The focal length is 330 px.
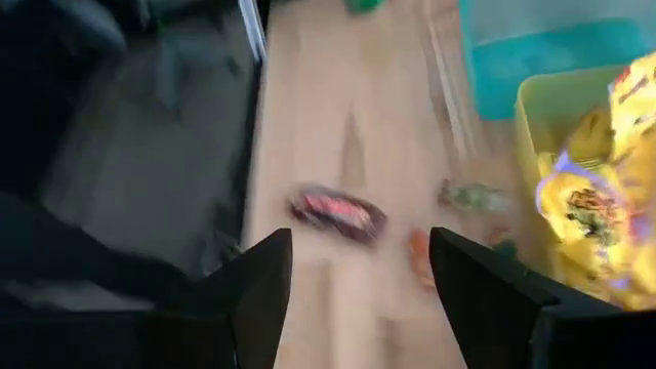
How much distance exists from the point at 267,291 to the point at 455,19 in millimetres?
441

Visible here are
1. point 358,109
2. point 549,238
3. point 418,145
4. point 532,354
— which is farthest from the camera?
point 358,109

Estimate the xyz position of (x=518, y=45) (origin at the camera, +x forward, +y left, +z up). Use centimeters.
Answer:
(36.9, -20.5, 15.6)

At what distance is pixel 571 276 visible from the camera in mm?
206

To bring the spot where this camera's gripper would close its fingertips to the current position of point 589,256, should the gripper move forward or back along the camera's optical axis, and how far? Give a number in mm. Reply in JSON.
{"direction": "forward", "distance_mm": 91}

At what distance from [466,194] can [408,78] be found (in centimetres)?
16.3

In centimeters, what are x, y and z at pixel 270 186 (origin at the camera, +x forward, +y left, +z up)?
(38.3, 7.4, -0.1)

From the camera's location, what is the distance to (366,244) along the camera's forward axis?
319 millimetres

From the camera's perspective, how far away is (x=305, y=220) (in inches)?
13.20

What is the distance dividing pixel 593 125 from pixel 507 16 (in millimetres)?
154

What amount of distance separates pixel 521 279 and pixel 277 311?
5.8cm

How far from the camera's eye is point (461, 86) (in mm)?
367

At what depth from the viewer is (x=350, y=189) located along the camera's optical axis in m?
0.351

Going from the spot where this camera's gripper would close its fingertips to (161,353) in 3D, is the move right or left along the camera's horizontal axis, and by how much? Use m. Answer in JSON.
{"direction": "left", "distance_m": 0.031}

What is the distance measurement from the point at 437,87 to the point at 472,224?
165mm

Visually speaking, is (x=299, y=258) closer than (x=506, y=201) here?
No

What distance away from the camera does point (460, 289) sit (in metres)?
0.085

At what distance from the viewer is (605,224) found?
206 mm

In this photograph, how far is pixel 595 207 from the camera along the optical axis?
21.1 cm

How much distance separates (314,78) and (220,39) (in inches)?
8.56

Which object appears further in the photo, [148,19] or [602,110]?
[148,19]

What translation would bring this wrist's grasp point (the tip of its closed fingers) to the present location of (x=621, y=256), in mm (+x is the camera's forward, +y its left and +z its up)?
(94, -167, -26)

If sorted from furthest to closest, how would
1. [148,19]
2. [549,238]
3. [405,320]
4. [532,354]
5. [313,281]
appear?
[148,19] > [313,281] > [405,320] > [549,238] > [532,354]

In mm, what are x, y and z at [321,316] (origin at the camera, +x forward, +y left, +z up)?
(302, 12, -120)

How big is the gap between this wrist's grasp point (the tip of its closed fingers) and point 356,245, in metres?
0.217

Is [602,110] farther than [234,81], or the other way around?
[234,81]

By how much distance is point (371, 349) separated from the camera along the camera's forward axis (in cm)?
27.9
